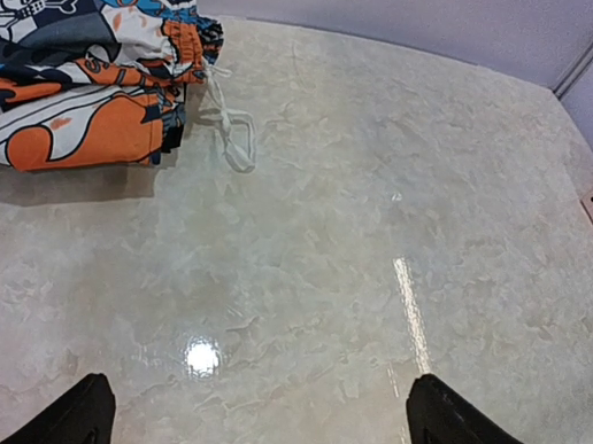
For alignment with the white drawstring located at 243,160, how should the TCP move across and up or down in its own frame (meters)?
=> Left 0.018m, down 0.040m
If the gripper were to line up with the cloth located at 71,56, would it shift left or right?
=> Left
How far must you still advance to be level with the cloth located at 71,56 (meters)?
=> 0.246m
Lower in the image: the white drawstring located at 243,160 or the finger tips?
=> The finger tips
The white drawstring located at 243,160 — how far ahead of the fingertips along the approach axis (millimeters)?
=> 307mm
